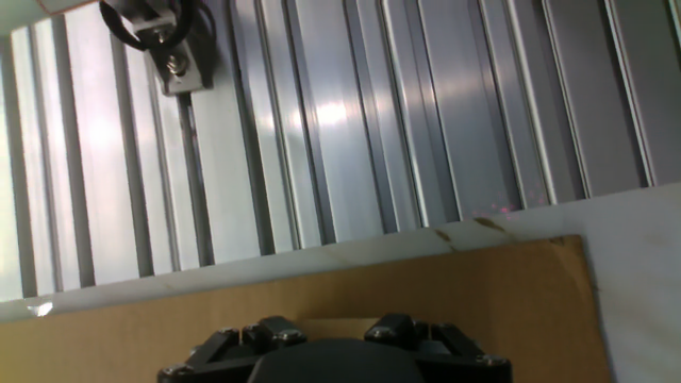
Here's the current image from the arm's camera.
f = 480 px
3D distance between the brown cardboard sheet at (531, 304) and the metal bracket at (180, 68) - 10 inches
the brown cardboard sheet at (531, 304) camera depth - 11 inches
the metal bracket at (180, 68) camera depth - 12 inches
